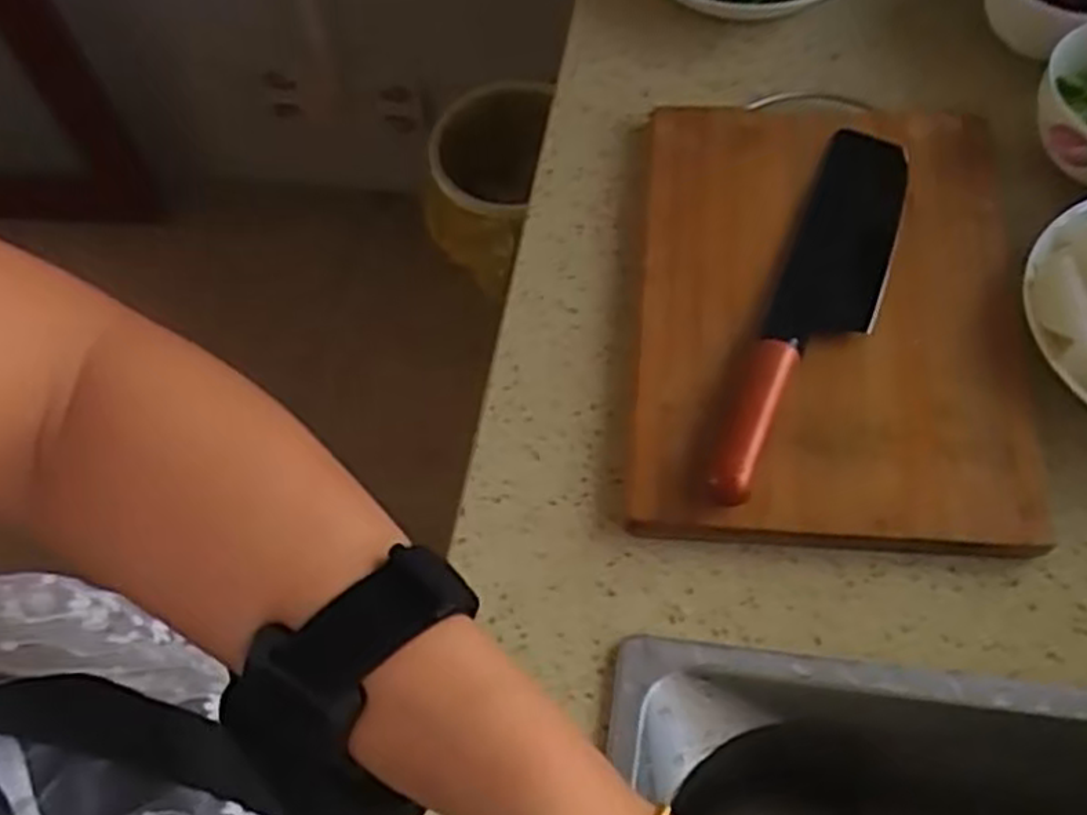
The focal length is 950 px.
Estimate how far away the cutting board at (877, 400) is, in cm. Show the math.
Endpoints: (824, 109), (824, 542)
Real size ≈ 27.6 cm
Size in the image = 542 − 109 = 433 px
Depth = focal length × real size / size in the image = 950 × 27.6 / 433 = 60.6 cm
